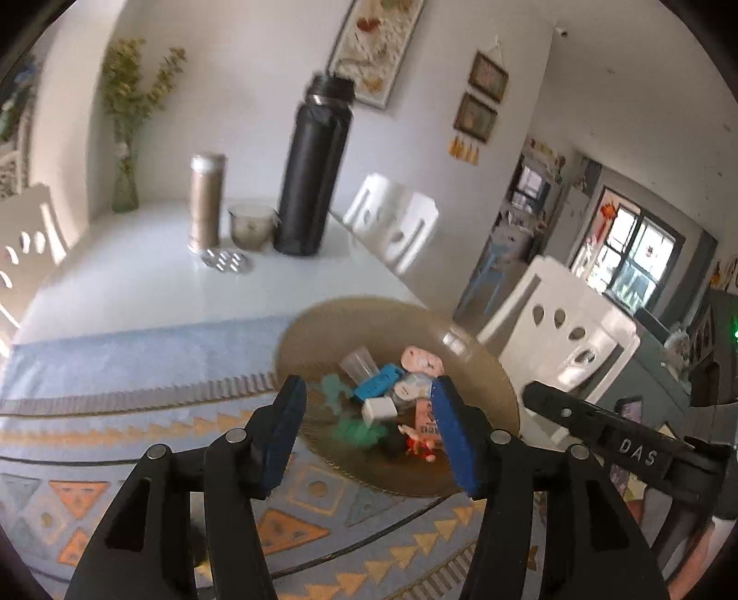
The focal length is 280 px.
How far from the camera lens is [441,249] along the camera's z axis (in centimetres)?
147.7

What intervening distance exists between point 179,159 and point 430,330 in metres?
0.85

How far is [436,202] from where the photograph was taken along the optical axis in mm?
1258

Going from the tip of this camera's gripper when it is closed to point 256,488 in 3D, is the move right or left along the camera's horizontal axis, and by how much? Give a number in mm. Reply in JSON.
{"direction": "left", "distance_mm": 29}

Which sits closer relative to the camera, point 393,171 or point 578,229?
point 393,171

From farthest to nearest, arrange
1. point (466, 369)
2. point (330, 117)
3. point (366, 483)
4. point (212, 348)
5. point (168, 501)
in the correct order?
point (330, 117), point (466, 369), point (212, 348), point (366, 483), point (168, 501)

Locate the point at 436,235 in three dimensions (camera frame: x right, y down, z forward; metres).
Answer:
(0.359, -0.373, 1.387)

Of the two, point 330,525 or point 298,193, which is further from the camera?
point 298,193

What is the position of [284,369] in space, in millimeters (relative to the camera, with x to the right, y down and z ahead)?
(-76, 57, 254)

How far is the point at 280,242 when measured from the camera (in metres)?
0.57

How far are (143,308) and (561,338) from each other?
0.85 metres

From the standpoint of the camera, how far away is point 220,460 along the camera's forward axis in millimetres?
64

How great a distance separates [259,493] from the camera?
0.201 feet

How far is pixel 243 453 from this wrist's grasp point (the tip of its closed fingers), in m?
0.07

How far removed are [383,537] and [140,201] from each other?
1.00 metres

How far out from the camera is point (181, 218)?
0.61 metres

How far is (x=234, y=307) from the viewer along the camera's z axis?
394 mm

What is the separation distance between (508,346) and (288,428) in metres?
0.72

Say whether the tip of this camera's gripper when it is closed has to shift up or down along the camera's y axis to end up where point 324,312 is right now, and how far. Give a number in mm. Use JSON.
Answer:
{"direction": "up", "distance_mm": 30}

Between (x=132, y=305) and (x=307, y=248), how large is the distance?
0.36 metres

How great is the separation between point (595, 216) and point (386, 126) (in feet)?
16.60

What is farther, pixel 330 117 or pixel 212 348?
pixel 330 117

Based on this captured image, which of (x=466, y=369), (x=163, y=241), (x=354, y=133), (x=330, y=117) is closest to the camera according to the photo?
(x=466, y=369)

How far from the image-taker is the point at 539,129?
288.9 cm

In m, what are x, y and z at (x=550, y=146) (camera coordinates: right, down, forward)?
(2.838, -2.492, 3.145)

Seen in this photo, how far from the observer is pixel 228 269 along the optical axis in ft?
1.55

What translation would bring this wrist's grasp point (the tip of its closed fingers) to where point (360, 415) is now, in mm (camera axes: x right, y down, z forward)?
(-5, 81, 162)
